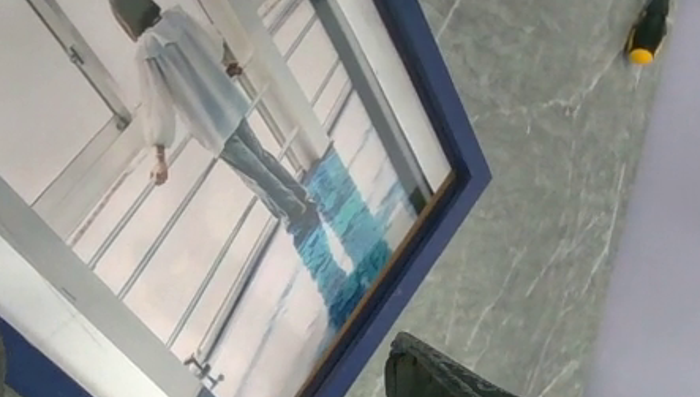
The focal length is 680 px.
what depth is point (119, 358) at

33.7 cm.

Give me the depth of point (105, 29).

31.8 cm.

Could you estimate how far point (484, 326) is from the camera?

62.7 cm.

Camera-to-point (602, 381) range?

85.5 cm.

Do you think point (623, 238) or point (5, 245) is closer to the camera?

Point (5, 245).

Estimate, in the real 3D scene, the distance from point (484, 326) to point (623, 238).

29.0 cm.

